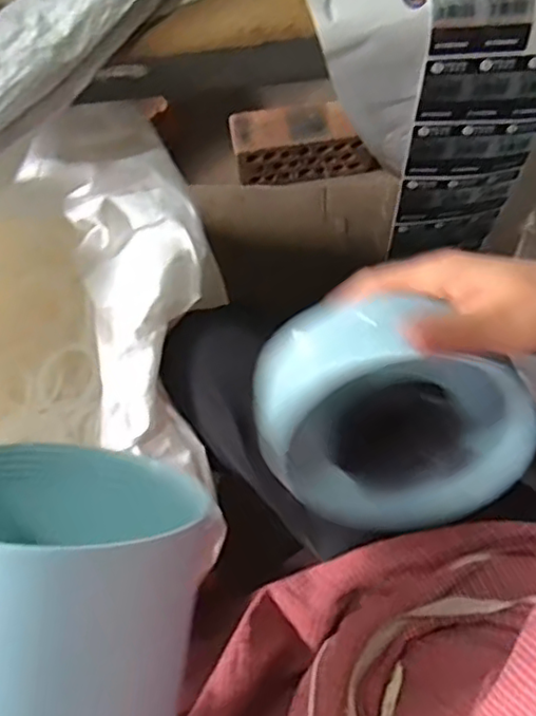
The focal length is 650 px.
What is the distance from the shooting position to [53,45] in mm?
368

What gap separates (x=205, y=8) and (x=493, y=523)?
0.382 m

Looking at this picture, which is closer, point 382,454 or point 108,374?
point 382,454

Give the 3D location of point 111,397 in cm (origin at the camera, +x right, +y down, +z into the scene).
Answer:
(-11.7, 2.8, 49.8)

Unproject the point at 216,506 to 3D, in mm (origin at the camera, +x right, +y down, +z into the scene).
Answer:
(-38, 111, 511)

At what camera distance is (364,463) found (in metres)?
0.353

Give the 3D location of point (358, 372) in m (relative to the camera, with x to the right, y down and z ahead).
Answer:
(0.046, 0.006, 0.331)

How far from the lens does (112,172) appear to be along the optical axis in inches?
17.84

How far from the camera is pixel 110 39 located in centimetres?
38.8

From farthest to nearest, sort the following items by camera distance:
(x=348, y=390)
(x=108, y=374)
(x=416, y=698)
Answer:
(x=108, y=374), (x=416, y=698), (x=348, y=390)

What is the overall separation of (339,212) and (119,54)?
2.160ft

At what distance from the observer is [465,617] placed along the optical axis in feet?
1.293

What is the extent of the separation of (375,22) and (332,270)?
53.7 centimetres

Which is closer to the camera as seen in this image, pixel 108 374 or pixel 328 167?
pixel 108 374

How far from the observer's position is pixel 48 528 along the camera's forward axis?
36.5 cm

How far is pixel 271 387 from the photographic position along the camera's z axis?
345 millimetres

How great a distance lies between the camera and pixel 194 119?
3.699 feet

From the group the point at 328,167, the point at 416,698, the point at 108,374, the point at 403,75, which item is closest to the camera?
the point at 416,698

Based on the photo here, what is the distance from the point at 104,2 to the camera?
36.9 centimetres

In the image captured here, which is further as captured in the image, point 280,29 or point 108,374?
point 108,374

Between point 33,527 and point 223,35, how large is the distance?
315 millimetres

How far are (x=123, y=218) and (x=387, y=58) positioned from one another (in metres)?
0.223

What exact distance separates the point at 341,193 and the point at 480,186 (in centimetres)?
52.2
